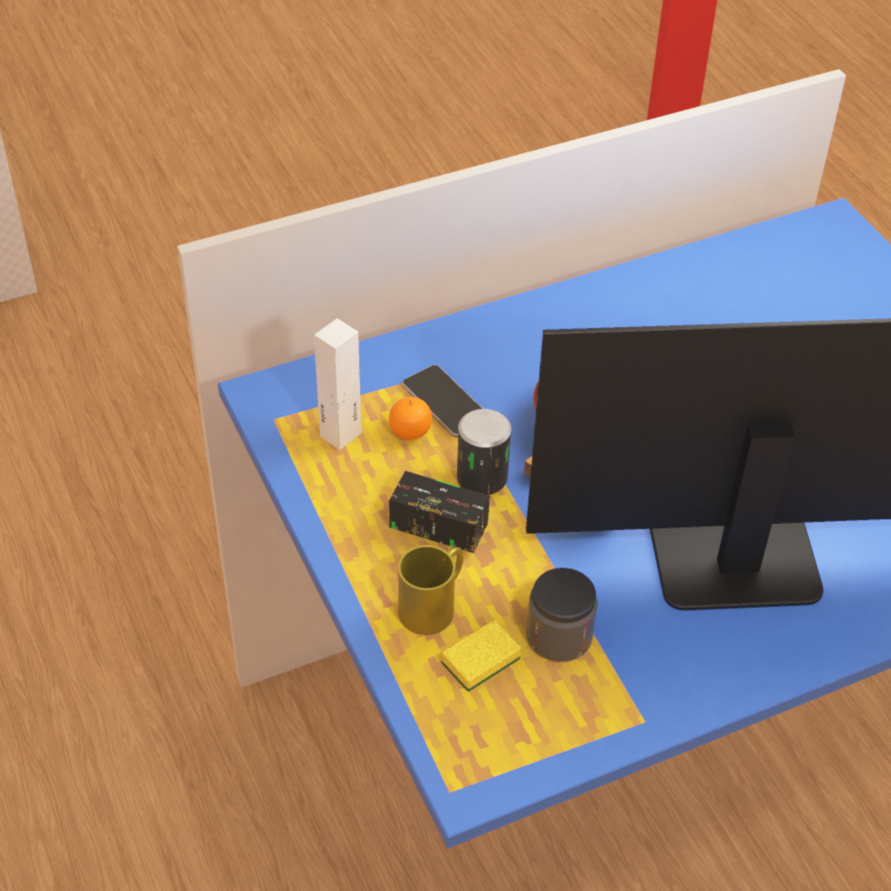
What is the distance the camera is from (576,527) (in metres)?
2.088

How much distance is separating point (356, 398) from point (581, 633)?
0.502 meters

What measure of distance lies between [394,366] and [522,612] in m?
0.505

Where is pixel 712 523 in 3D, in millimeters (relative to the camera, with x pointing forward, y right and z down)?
(2100, 359, 105)

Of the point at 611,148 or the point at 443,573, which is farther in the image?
the point at 611,148

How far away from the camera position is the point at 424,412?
2.279m

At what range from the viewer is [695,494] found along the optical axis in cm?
205.4

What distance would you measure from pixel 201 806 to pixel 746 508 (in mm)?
1366

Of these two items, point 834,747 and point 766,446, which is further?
point 834,747

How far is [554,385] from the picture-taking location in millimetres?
1886

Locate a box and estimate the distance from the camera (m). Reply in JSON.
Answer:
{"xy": [338, 383], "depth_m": 2.197}

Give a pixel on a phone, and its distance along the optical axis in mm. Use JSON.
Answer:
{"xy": [441, 396], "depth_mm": 2362}

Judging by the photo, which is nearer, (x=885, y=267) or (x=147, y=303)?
(x=885, y=267)

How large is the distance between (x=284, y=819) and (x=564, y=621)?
113.9 cm

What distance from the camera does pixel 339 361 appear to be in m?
2.169

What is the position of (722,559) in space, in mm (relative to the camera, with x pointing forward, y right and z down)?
(2123, 376, 156)

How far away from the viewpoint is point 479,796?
1908 millimetres

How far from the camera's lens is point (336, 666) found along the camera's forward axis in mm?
3148

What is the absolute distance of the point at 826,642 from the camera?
2.074 m
